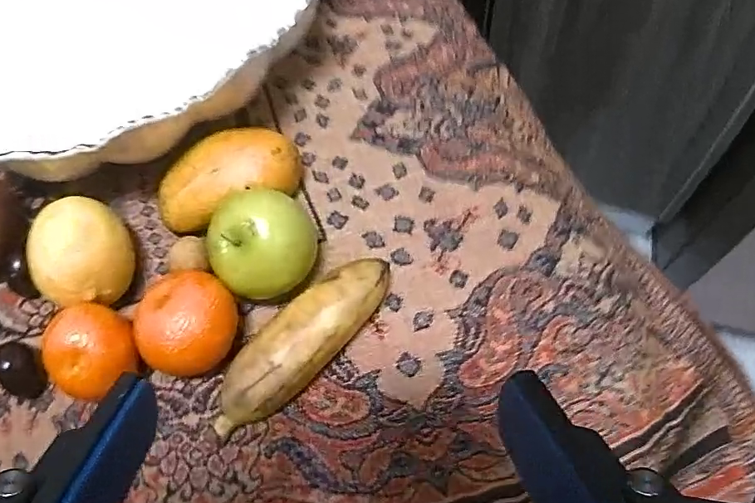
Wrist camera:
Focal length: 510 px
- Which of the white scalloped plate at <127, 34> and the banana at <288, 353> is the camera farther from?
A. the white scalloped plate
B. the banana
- A
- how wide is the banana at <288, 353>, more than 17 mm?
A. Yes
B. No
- A
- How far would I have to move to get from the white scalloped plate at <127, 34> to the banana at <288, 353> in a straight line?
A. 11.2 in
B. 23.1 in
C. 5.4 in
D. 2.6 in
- A
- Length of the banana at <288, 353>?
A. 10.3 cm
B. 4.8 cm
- A
